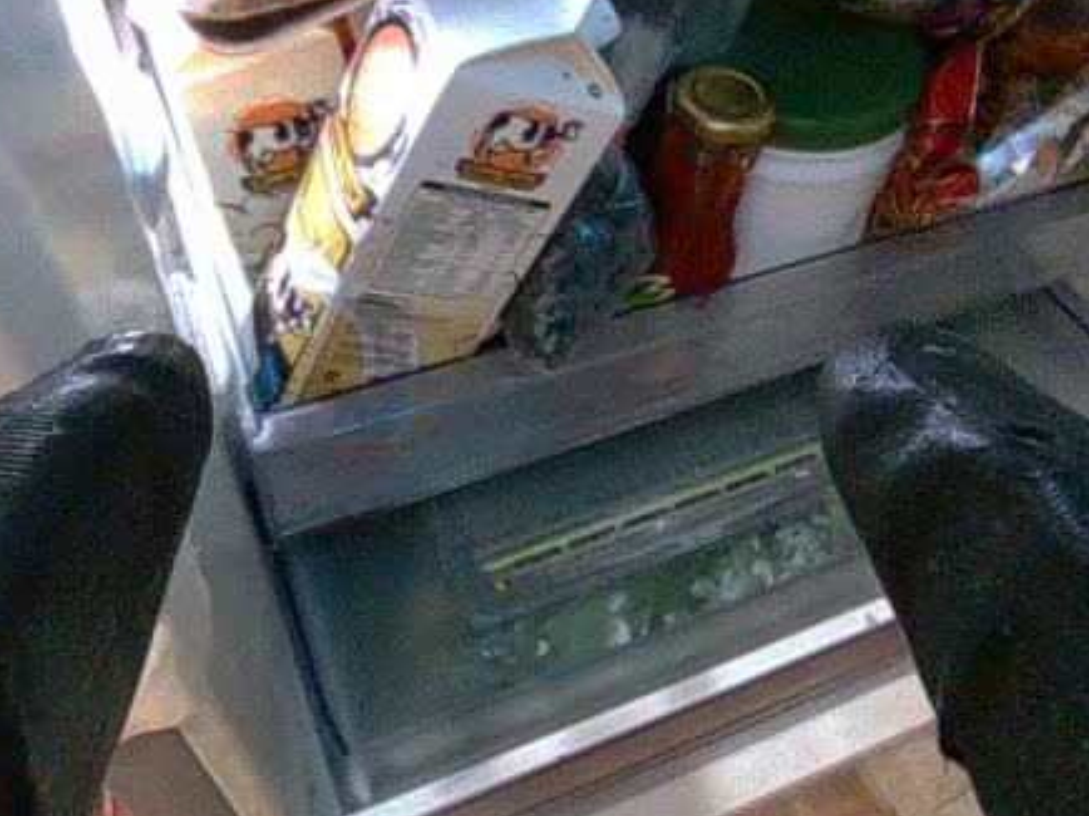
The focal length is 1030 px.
To keep the green lid in view, which half of the photo should you cover, the right or left?
left
To centre the green lid in the next shot, should the wrist yaw left or right?
right
